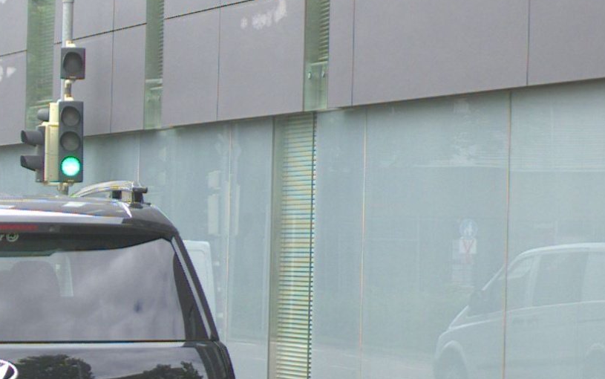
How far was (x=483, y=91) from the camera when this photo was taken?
63.5 feet

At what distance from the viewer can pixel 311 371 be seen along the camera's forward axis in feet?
74.3

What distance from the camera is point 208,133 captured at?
2502cm

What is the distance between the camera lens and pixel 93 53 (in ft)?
88.1

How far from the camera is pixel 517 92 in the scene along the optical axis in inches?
744

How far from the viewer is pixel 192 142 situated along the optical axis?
25.4 metres

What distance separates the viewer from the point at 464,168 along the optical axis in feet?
65.6

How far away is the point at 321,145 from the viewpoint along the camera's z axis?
22.4 metres

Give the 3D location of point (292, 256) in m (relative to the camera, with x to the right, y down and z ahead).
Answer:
(-0.09, 0.60, 23.02)

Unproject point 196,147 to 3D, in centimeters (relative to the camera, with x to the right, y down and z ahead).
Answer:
(-105, -42, 2523)

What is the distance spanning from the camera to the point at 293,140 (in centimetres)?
2300

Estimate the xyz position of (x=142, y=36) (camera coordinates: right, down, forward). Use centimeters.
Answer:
(-167, -158, 2649)
